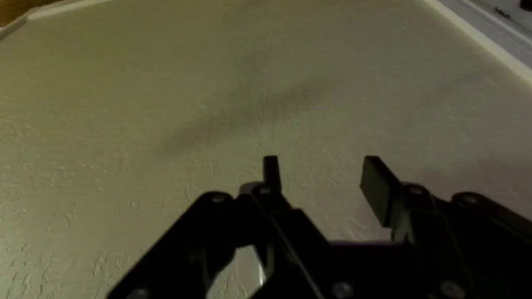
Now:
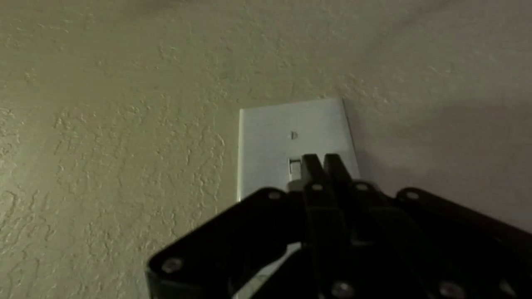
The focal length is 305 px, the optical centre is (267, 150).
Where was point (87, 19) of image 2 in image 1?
[122, 159]
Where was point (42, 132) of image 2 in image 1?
[81, 279]
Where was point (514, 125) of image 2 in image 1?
hidden
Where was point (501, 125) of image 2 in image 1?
hidden
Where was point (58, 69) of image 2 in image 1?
[96, 210]
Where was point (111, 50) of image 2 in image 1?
[143, 191]
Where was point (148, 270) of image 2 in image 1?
on the gripper
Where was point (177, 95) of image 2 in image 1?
hidden
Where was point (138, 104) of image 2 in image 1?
hidden
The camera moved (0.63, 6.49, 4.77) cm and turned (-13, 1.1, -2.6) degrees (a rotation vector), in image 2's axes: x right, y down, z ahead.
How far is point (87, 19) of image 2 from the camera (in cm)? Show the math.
Match in image 1: (122, 159)
Lens distortion: small
With the camera's turn undone = (122, 159) rotated by (13, -1.1, 2.6) degrees = (113, 82)
Shift in y = 82 - 19 = 63 px
Pixels from centre = 82 - 150 = -68 px
Depth = (focal length * move down - pixels from centre * move ahead) / shift = (305 * 6.49 - (-68) * 4.77) / 63 = (1979.45 - (-324.36)) / 63 = 2303.81 / 63 = 36.6 cm
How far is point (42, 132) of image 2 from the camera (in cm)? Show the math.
Match in image 1: (81, 279)
Lens distortion: small
With the camera's turn undone = (81, 279) rotated by (13, -1.1, 2.6) degrees = (81, 196)
Shift in y = 196 - 132 = 64 px
Pixels from centre = 196 - 150 = 46 px
Depth = (focal length * move down - pixels from centre * move ahead) / shift = (305 * 6.49 - 46 * 4.77) / 64 = (1979.45 - 219.42) / 64 = 1760.03 / 64 = 27.5 cm
